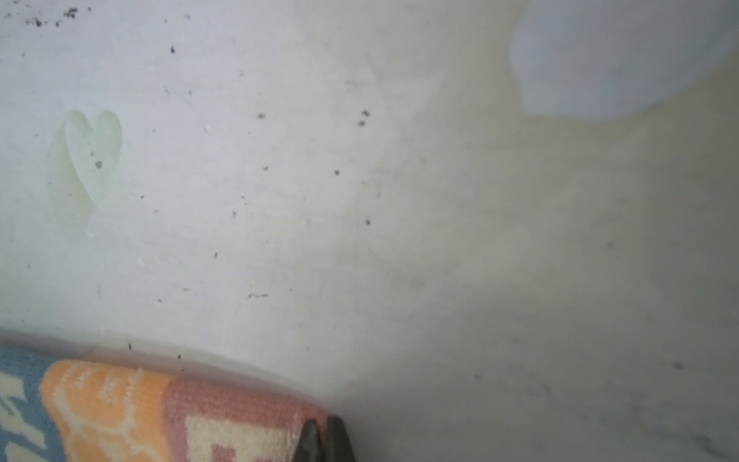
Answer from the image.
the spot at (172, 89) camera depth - 10.2 cm
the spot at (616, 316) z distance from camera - 7.5 cm
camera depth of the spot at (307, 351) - 9.4 cm
